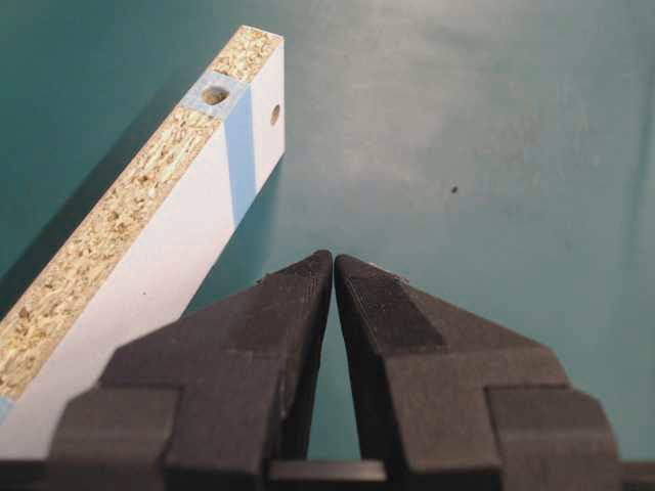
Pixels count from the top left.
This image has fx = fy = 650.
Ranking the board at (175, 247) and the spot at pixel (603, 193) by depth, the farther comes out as the spot at pixel (603, 193).
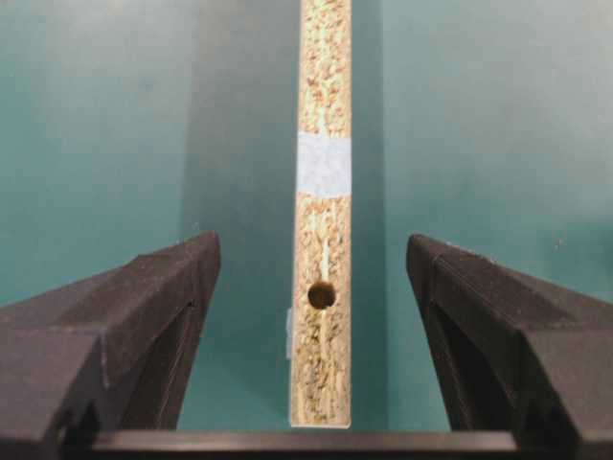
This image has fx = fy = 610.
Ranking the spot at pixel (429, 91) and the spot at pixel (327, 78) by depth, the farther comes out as the spot at pixel (429, 91).
